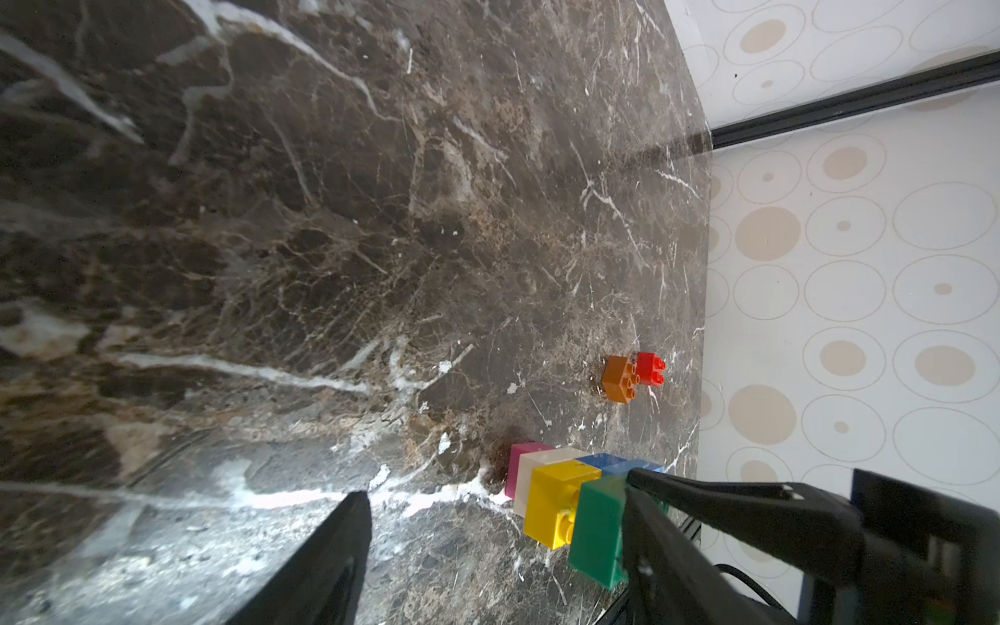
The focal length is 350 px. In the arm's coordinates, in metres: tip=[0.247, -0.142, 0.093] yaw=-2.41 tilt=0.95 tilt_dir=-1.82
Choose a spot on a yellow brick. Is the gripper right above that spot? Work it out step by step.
Yellow brick: at (556, 497)
Spot straight below the gripper: (345, 438)
Gap right in the image ≈ 0.082 m
Gap up in the image ≈ -0.037 m
Image right, in the arm's axes = (cos(yaw), sin(yaw)) = (cos(-2.41), sin(-2.41)) = (-0.744, -0.668)
Image up, in the arm's axes = (-sin(yaw), cos(yaw)) = (0.668, -0.744)
Move = gap right × image right + gap up × image up = 0.082 × (-0.744, -0.668) + (-0.037) × (0.668, -0.744) = (-0.086, -0.027) m
Target = tip + move = (0.247, -0.142) + (-0.086, -0.027) = (0.161, -0.169) m
Length of the move = √((-0.086)² + (-0.027)²) = 0.090 m
Lined up (within 0.02 m)? 0.090 ≥ 0.02, so no
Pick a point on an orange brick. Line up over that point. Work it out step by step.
Orange brick: at (619, 379)
Spot straight below the gripper: (345, 438)
Gap right in the image ≈ 0.258 m
Gap up in the image ≈ -0.009 m (measured parallel to the ground, though from here the point appears above the landing spot)
Image right, in the arm's axes = (cos(yaw), sin(yaw)) = (cos(-2.41), sin(-2.41)) = (-0.744, -0.668)
Image up, in the arm's axes = (-sin(yaw), cos(yaw)) = (0.668, -0.744)
Move = gap right × image right + gap up × image up = 0.258 × (-0.744, -0.668) + (-0.009) × (0.668, -0.744) = (-0.198, -0.166) m
Target = tip + move = (0.247, -0.142) + (-0.198, -0.166) = (0.049, -0.308) m
Length of the move = √((-0.198)² + (-0.166)²) = 0.258 m
Lined up to begin with (within 0.02 m)? 0.258 ≥ 0.02, so no
